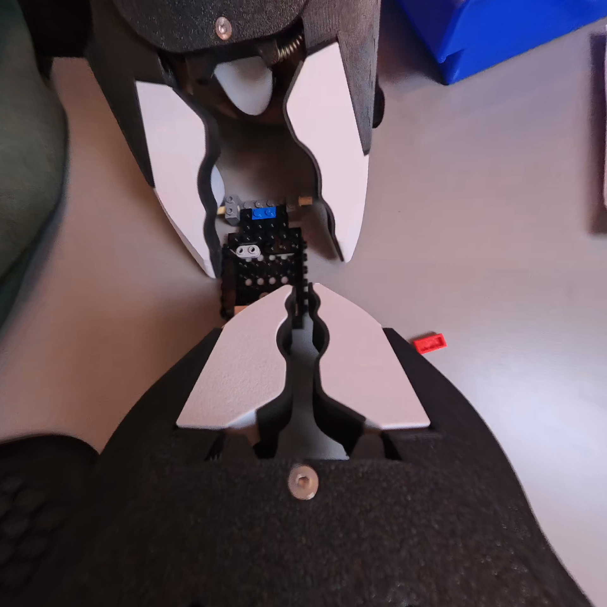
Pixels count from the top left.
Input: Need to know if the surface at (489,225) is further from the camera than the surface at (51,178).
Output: No
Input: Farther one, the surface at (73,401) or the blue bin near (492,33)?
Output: The surface at (73,401)
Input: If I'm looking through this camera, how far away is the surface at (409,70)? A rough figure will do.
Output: 0.18 m
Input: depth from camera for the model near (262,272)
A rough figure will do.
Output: 0.16 m
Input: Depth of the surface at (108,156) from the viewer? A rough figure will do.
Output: 0.20 m
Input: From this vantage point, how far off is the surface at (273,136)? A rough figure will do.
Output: 0.18 m
